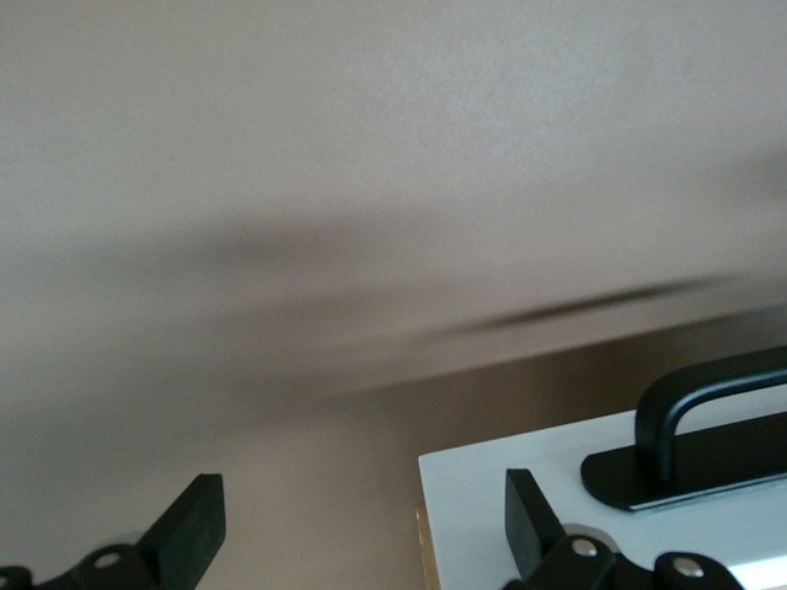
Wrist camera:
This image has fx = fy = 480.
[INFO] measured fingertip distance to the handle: 11 cm
